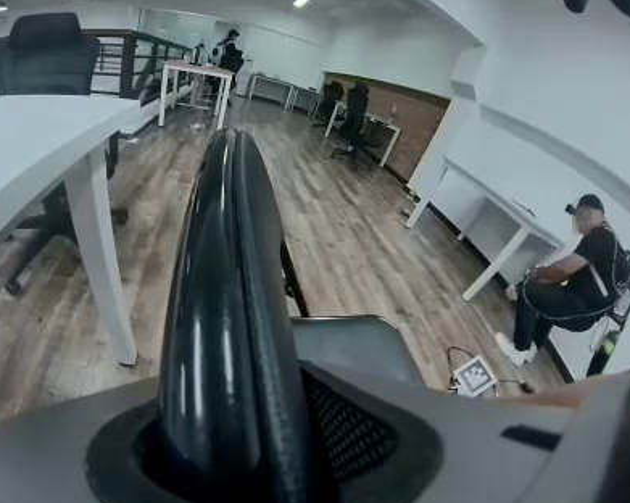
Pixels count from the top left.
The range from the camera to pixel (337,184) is 2.71 m.
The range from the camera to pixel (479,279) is 1.76 m.
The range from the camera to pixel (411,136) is 3.75 m.
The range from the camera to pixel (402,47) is 3.73 m.
